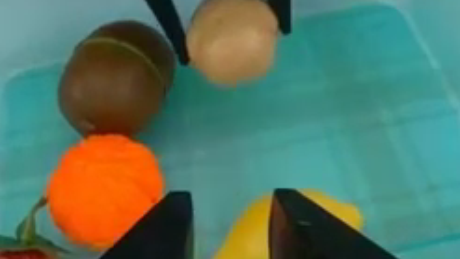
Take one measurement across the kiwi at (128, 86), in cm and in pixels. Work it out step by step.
Real size ≈ 4.9 cm
Opposite edges: (72, 58), (163, 104)
Size in the image = √((163 - 72)² + (104 - 58)²) = 102 px
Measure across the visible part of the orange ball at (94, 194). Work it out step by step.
Real size ≈ 5.0 cm
Opposite edges: (60, 229), (143, 146)
Size in the image = √((143 - 60)² + (229 - 146)²) = 117 px
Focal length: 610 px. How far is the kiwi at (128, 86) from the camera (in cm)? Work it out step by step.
Depth = focal length × real size / size in the image = 610 × 4.9 / 102 = 29.3 cm
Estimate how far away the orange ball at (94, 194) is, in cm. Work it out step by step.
Depth = focal length × real size / size in the image = 610 × 5.0 / 117 = 26.1 cm
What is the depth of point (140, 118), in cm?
29.0
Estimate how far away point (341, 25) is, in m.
0.344
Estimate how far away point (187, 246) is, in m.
0.086
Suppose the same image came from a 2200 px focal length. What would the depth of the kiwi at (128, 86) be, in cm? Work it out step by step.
Depth = focal length × real size / size in the image = 2200 × 4.9 / 102 = 105.7 cm
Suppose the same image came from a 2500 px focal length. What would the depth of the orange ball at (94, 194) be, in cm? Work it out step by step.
Depth = focal length × real size / size in the image = 2500 × 5.0 / 117 = 106.8 cm
